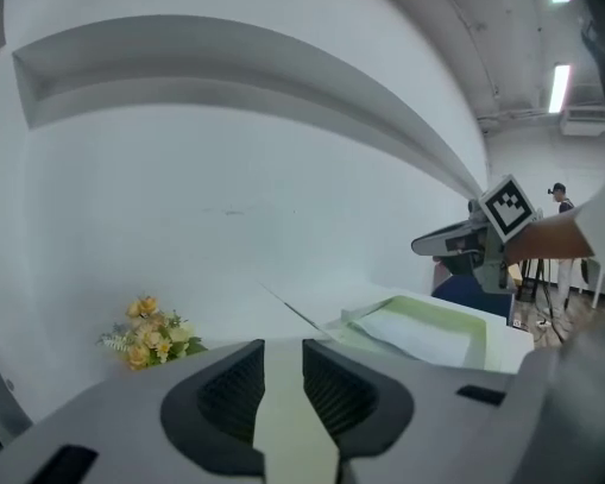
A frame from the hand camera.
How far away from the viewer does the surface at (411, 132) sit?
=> 0.791 metres
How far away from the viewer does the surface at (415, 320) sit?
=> 0.407 metres
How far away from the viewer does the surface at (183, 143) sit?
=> 0.344 metres
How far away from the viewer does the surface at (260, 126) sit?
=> 0.445 metres
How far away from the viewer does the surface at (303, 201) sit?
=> 0.537 metres
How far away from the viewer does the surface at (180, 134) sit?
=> 0.336 metres
